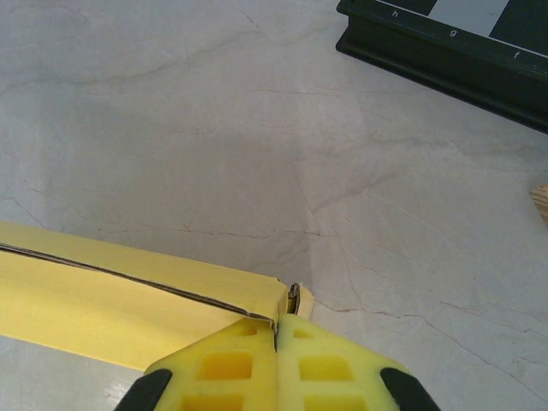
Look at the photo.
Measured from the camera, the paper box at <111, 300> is 9 centimeters away.
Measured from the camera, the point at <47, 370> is 24 centimeters away.
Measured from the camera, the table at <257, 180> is 25 centimeters away.
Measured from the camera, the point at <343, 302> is 22 centimeters away.
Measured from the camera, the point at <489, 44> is 21 centimeters away.
